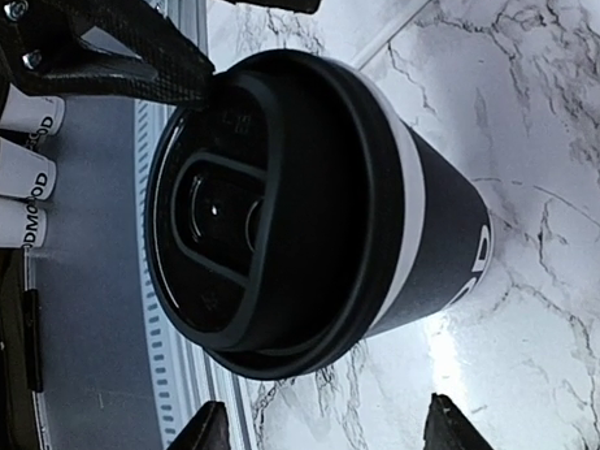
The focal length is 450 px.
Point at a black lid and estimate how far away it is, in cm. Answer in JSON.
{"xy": [287, 167], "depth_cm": 8.4}
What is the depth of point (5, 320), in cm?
79.2
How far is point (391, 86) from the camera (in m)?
0.234
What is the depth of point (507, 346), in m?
0.175
